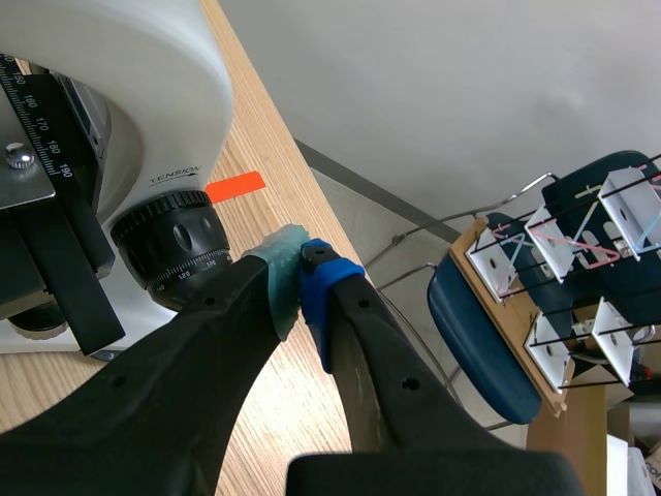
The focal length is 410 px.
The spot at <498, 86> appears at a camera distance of 40.0 in.
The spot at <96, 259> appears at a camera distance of 5.8 in.
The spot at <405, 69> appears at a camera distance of 40.7 in.
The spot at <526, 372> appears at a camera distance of 39.9 in.
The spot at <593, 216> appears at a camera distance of 38.8 in.
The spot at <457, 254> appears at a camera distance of 39.6 in.
